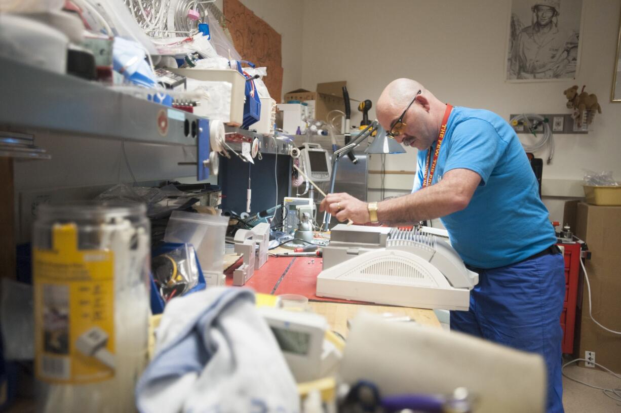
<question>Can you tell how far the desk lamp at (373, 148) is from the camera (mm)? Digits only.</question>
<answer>1800</answer>
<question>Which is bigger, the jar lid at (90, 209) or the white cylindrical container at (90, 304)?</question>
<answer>white cylindrical container</answer>
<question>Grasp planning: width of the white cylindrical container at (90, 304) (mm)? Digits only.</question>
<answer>133</answer>
